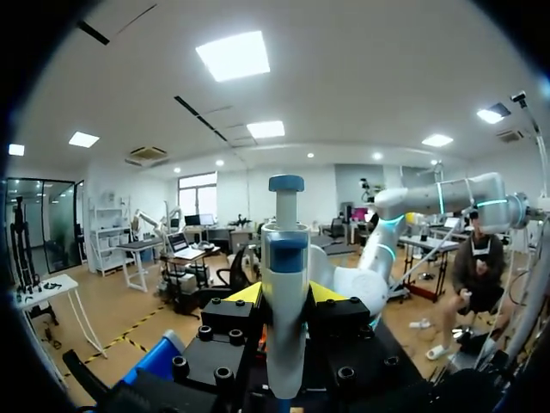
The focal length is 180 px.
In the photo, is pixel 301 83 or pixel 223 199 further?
pixel 223 199

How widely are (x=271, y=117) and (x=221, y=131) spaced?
95.2cm

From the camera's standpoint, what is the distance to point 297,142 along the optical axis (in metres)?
3.677

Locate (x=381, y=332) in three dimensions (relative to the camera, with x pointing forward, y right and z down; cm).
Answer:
(50.4, 36.4, 43.7)

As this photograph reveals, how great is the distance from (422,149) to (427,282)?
3.329 m

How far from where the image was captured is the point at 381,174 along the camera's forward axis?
17.261 ft

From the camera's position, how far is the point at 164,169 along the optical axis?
4.175 metres

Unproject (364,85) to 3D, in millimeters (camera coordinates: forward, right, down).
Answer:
(1614, 960, -1544)

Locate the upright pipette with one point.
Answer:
[285, 257]

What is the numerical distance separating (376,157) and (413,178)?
6.660ft

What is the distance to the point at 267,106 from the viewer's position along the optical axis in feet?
7.231

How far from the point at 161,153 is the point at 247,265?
313.3 centimetres

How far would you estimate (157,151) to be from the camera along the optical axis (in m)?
3.079

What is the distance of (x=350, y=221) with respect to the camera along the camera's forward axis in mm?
4948

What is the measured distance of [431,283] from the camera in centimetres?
203.5

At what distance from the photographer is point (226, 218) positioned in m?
5.399

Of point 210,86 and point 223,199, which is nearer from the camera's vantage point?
point 210,86

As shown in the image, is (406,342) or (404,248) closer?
(406,342)
